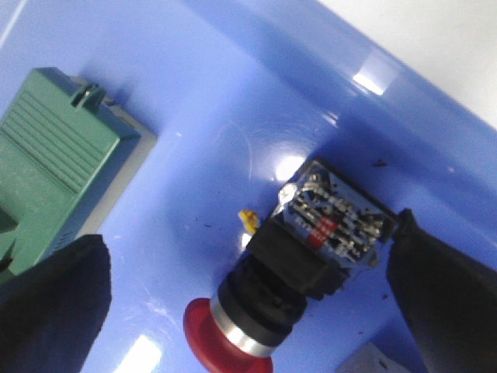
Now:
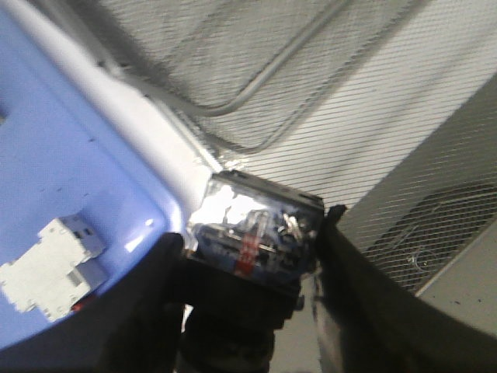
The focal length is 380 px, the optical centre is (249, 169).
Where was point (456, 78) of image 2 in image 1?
out of view
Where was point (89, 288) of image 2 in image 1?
out of view
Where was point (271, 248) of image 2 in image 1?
moved
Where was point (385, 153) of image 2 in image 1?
out of view
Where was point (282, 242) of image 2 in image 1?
moved
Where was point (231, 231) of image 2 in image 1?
moved
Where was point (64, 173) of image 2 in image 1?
hidden
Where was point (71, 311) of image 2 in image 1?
out of view
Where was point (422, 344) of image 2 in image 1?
on the gripper
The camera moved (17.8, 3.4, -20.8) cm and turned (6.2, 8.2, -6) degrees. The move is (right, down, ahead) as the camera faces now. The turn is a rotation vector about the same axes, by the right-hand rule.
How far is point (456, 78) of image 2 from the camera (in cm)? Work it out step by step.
In image 1: out of view, so can't triangulate
Estimated depth: about 33.5 cm
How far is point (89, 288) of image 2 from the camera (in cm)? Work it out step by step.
In image 1: out of view, so can't triangulate
Estimated depth: about 32.2 cm
